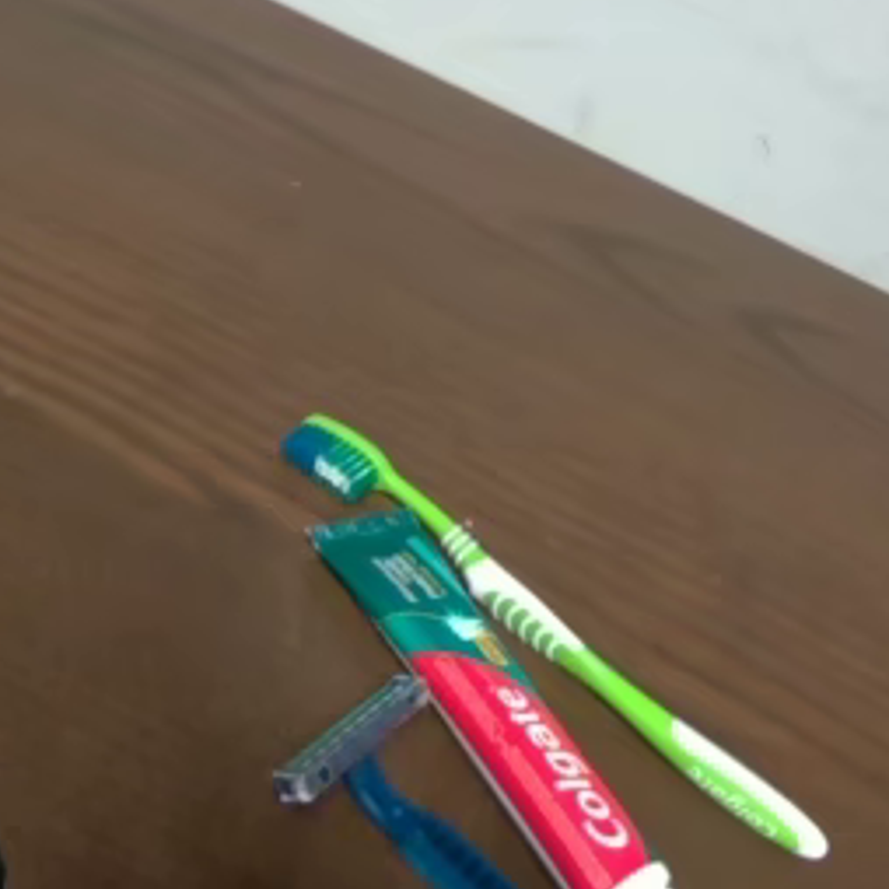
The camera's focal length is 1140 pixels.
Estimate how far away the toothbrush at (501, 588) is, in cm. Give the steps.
True span ≈ 18.4 cm
Edge pixels: (299, 427), (827, 848)
Span in the image = √((827 - 299)² + (848 - 427)²) = 675 px
Distance = focal length · true span / span in the image = 1140 · 18.4 / 675 = 31.1 cm
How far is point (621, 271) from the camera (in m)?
0.510
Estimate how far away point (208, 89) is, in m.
0.495
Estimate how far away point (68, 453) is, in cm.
30.8
